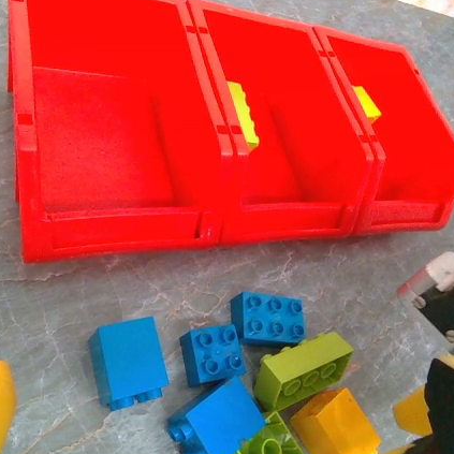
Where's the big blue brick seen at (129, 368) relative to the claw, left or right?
left
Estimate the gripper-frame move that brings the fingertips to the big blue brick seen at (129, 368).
46 mm left, 95 mm down and 98 mm forward
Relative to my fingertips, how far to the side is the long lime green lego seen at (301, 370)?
52 mm right
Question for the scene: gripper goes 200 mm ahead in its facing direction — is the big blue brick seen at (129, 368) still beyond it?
no
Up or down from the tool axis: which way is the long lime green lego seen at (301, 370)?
down
